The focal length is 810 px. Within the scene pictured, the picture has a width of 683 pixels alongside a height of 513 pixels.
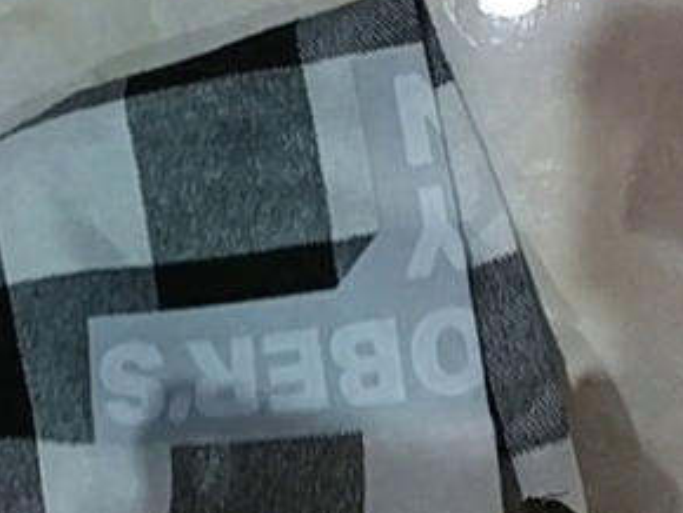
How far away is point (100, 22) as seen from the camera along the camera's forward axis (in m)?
0.171

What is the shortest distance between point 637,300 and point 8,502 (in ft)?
0.460

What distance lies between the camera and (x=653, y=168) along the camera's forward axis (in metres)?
0.145

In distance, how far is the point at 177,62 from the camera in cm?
16.2

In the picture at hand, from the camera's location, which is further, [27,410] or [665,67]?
[27,410]

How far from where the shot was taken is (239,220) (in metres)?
0.156

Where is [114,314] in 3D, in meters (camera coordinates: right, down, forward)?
(-0.046, 0.012, 0.161)

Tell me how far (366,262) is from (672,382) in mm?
67

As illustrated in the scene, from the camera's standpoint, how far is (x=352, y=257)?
6.02 inches

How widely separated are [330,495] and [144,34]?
105 mm

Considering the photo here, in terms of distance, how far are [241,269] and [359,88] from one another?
0.137 feet

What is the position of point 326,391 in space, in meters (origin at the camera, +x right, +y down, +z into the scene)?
(-0.003, 0.026, 0.153)

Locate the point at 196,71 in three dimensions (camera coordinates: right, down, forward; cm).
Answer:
(-2.9, -3.7, 15.6)

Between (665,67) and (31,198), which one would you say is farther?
(31,198)

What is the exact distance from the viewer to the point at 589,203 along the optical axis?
5.90 inches

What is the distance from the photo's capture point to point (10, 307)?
0.166 metres

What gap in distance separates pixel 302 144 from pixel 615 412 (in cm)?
8.4

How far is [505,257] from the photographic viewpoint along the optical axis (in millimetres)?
154

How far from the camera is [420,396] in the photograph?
0.149 m

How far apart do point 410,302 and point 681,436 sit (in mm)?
65
